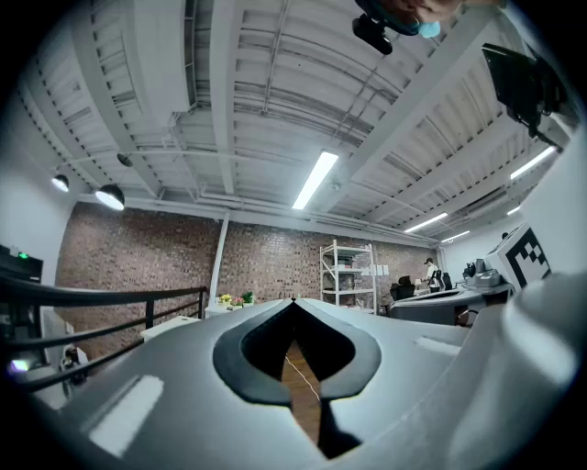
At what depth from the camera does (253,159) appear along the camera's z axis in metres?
1.576

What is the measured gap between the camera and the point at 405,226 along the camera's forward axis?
3.991m

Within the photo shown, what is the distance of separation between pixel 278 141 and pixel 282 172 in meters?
0.611

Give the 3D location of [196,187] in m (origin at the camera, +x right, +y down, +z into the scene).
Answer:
(-1.829, -0.841, 2.209)

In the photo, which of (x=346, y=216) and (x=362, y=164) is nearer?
(x=362, y=164)

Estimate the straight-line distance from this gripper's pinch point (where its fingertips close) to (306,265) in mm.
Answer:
2955

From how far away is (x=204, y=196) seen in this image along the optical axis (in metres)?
2.413

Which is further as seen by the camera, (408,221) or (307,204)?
(408,221)

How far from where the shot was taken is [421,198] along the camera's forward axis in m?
2.641

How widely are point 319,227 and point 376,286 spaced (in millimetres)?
2323

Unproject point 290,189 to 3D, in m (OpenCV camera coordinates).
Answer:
(-0.089, -0.886, 2.765)

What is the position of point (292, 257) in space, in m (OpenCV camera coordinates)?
(-0.054, 0.535, 2.940)

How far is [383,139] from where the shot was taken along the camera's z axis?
127.3 cm

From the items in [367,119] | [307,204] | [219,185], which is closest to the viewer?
[367,119]

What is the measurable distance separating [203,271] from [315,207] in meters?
2.679

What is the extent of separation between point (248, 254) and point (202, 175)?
5.896 ft

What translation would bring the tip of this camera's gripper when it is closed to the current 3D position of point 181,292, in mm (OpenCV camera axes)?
(-1354, 657, 1188)

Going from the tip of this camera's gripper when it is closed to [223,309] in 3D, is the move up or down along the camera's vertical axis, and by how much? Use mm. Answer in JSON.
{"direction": "down", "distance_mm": 984}

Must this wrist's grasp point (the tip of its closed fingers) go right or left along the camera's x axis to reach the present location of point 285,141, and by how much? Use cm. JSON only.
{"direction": "left", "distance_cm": 13.3}

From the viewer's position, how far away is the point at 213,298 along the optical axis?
2.082 meters

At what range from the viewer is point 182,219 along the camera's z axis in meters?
2.455

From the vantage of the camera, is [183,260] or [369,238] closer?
[183,260]

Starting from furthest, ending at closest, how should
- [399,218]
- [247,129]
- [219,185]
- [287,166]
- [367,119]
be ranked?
[399,218], [219,185], [287,166], [247,129], [367,119]

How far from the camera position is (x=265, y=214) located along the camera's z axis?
3.067 meters

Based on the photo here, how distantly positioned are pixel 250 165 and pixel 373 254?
384.4 cm

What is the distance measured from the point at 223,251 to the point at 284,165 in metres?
1.981

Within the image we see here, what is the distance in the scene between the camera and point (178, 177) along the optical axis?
2225 millimetres
